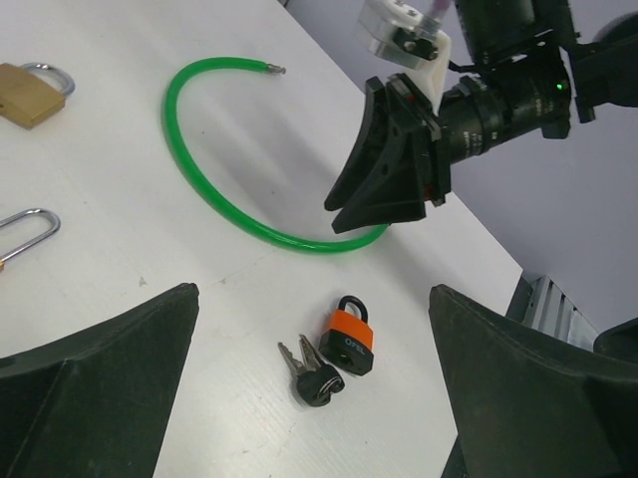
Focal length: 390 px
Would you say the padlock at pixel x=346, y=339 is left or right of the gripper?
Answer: right
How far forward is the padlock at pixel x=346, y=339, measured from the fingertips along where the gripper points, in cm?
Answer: 6.2 centimetres
